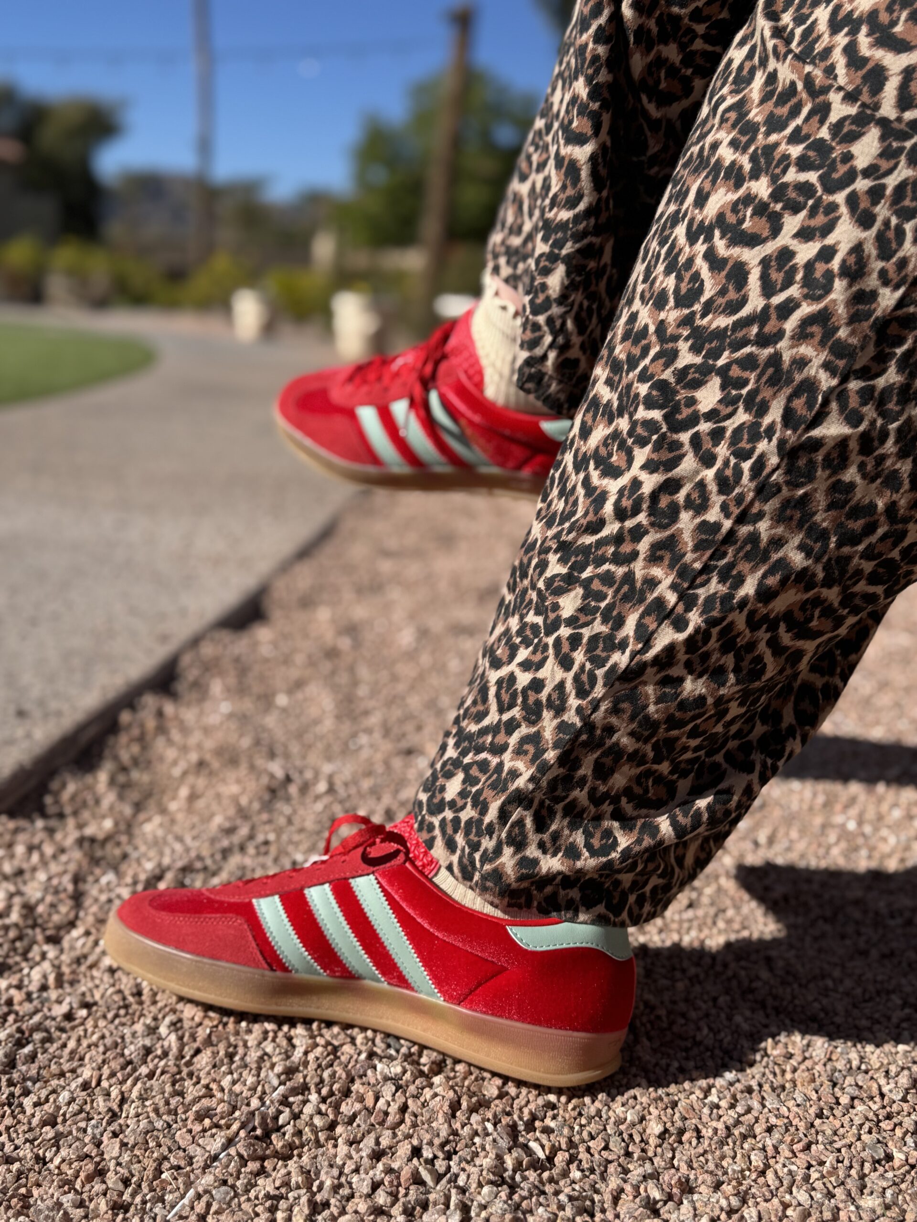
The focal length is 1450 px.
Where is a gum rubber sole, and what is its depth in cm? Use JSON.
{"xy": [373, 1012], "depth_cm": 73.2}
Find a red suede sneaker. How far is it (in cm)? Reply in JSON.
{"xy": [391, 958], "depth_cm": 71.4}
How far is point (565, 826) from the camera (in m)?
0.66
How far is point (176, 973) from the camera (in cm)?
74.2
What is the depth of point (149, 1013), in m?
0.75
